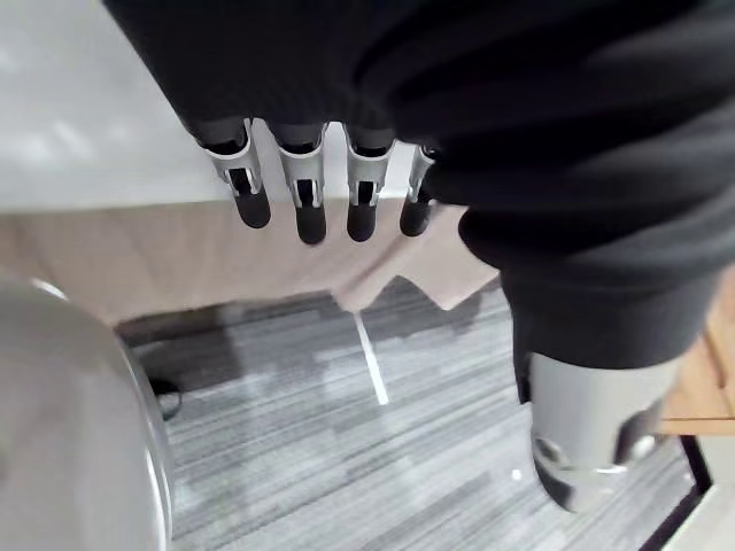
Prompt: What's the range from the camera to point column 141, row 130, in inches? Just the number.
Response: 6.0

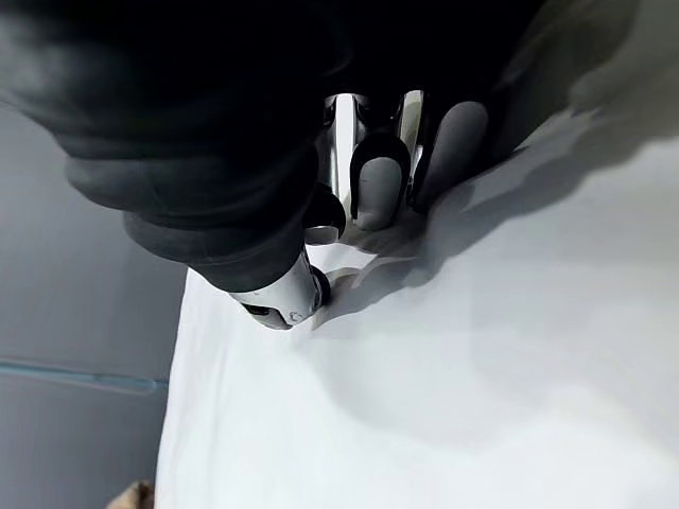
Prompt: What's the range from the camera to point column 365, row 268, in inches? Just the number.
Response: 3.9

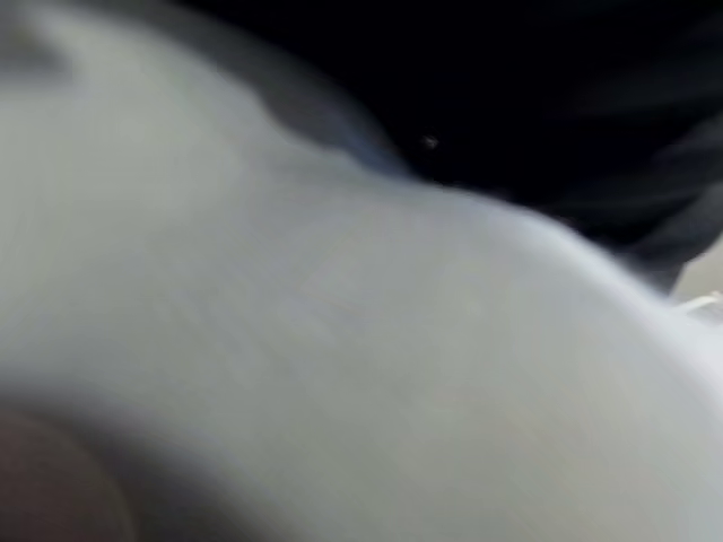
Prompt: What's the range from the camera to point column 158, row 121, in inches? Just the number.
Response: 3.6

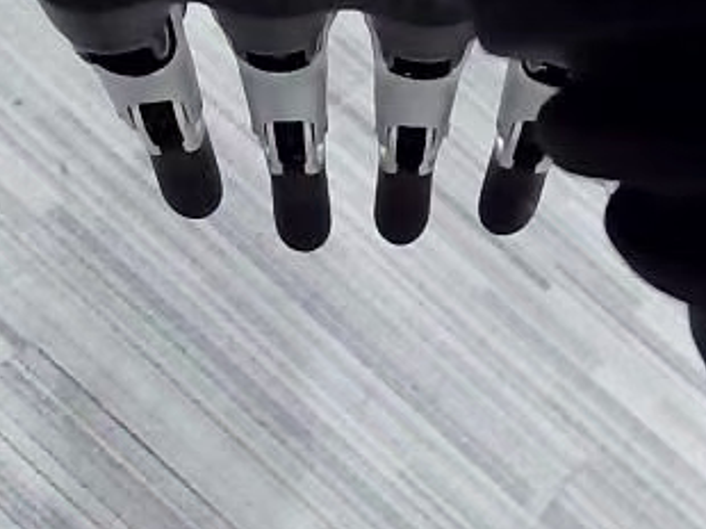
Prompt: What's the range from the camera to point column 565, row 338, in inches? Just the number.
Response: 27.0

